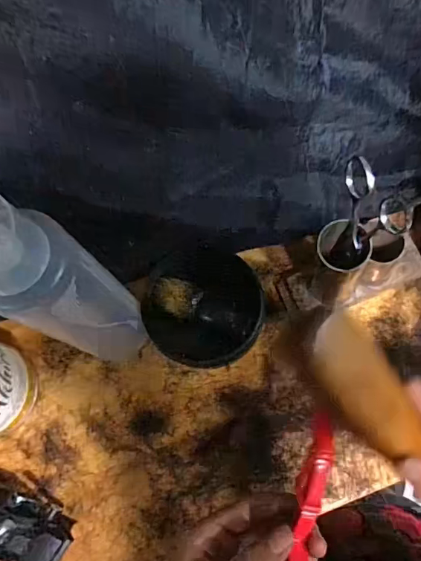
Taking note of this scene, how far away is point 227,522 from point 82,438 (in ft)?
0.582

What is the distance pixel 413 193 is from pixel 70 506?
398mm

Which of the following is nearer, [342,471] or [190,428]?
[342,471]

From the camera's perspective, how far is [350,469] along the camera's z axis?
1.116ft

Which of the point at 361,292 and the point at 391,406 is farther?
the point at 361,292

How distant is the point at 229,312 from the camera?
38.9cm

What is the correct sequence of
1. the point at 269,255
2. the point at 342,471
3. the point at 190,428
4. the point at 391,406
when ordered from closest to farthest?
the point at 391,406 < the point at 342,471 < the point at 190,428 < the point at 269,255

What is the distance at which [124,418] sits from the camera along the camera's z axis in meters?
0.388

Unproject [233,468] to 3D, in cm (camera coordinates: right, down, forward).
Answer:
(1.9, 16.1, 35.9)

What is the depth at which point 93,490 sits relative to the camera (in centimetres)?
37.2

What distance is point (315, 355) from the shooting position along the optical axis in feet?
0.710

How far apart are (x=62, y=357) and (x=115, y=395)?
0.202 ft

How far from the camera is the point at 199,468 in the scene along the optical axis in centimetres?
36.4

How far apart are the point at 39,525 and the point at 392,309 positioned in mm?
344

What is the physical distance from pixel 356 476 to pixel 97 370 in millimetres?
245

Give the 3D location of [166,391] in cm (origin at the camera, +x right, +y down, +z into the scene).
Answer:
(-3.8, 10.0, 39.1)

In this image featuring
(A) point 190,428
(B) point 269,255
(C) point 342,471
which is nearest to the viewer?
(C) point 342,471

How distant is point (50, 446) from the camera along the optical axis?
39.1cm

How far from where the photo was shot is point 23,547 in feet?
1.101

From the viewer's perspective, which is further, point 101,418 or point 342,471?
point 101,418

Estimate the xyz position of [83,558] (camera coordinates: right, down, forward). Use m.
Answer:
(-0.105, 0.231, 0.353)

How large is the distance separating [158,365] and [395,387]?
0.229 metres

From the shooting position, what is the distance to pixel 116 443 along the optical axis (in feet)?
1.251
